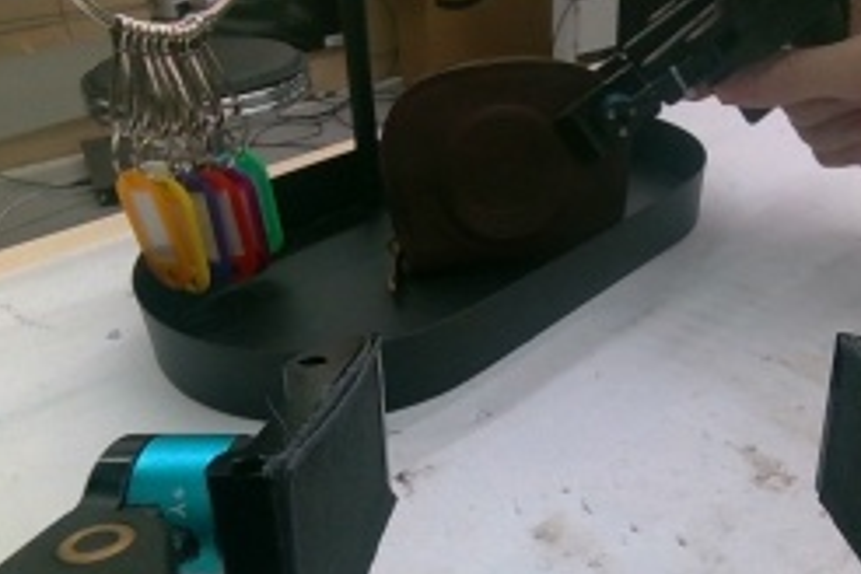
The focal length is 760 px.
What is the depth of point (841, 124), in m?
0.331
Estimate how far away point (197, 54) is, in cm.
27.5
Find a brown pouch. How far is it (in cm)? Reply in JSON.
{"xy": [495, 194], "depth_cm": 33.1}
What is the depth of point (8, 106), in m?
1.500
